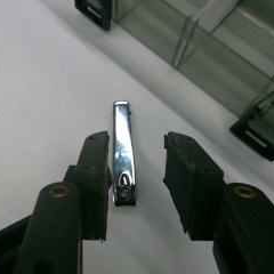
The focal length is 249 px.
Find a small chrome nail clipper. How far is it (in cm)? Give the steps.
Location: (122, 151)
Endpoints: (118, 100), (125, 204)
Span in the image = sqrt((125 - 118)^2 + (204 - 100)^2) = 104 px
True span ≈ 5.6 cm
Distance from the camera = focal length * true span / span in the image = 249 * 5.6 / 104 = 13.4 cm
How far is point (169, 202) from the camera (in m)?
0.128
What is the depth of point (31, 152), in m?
0.136
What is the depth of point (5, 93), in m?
0.146
